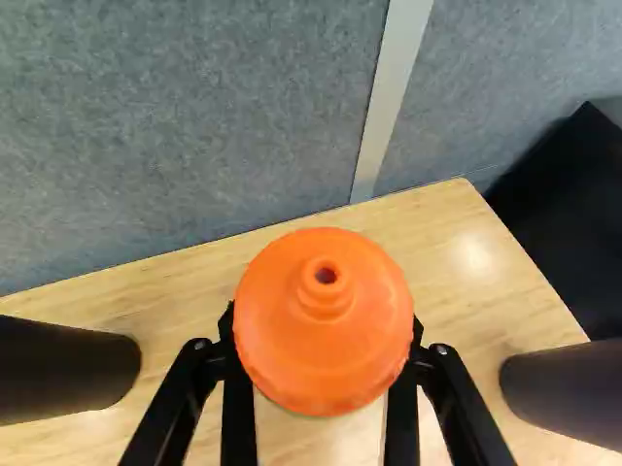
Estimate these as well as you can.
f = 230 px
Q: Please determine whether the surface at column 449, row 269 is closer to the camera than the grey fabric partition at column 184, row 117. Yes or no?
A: no
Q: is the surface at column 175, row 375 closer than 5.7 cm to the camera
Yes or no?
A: no
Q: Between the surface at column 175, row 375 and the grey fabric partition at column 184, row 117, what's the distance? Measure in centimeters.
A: 20.8 cm
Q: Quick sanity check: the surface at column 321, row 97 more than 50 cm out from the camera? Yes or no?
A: no
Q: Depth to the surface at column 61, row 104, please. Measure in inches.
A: 6.5 in
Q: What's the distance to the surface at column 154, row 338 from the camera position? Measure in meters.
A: 0.266 m
